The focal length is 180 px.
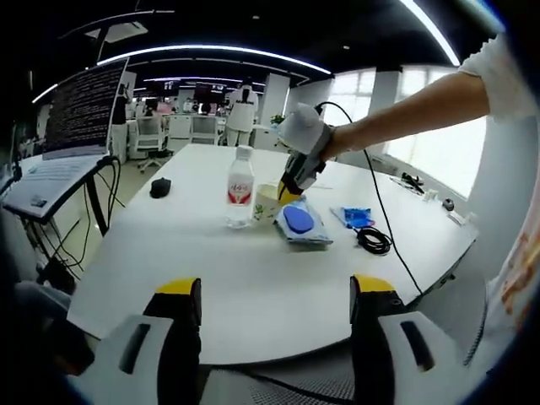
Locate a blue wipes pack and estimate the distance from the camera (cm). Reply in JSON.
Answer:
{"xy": [299, 224], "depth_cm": 43.0}

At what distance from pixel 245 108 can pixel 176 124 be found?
115.64 inches

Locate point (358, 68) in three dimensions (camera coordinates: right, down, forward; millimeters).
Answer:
(2052, -3282, 3152)

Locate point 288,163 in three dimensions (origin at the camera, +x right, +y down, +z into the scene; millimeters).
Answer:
(26, -77, 356)

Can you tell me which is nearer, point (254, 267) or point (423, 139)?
point (254, 267)

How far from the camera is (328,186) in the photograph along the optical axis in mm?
782

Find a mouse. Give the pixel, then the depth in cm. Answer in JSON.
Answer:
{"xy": [159, 186], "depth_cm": 43.0}

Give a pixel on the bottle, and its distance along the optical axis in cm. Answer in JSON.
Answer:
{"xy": [240, 186], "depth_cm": 34.0}

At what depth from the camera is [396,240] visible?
0.457 m

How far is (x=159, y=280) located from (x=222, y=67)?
6507 mm

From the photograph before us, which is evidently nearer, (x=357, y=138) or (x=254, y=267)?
(x=357, y=138)

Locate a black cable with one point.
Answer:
[372,242]

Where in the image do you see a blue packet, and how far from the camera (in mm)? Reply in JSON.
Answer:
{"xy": [353, 218], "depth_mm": 517}

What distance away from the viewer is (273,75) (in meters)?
5.146

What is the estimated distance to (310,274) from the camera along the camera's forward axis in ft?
0.995

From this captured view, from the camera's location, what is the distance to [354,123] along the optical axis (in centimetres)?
26.0

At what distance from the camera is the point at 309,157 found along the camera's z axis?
29.3 cm

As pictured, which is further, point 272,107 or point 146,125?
point 272,107

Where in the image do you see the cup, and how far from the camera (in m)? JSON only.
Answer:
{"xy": [267, 201], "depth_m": 0.373}

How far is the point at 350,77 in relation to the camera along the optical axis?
11.555 feet

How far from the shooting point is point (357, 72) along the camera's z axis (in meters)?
3.239

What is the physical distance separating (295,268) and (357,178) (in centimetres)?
95.6

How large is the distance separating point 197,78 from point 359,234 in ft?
21.469
